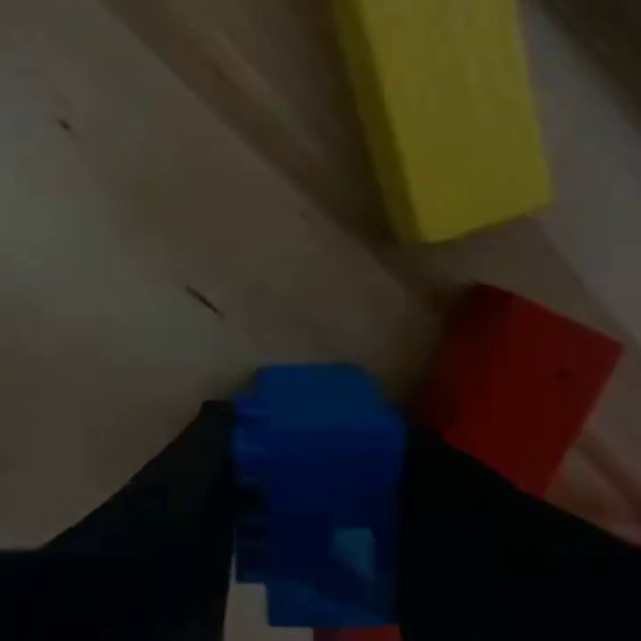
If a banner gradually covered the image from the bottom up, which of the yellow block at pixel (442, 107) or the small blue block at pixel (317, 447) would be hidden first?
the small blue block
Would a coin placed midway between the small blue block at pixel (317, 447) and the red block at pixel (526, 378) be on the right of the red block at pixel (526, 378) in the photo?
no
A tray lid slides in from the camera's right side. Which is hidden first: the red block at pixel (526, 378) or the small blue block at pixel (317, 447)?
the red block
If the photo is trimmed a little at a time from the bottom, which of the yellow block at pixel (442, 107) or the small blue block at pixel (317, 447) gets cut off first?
the small blue block
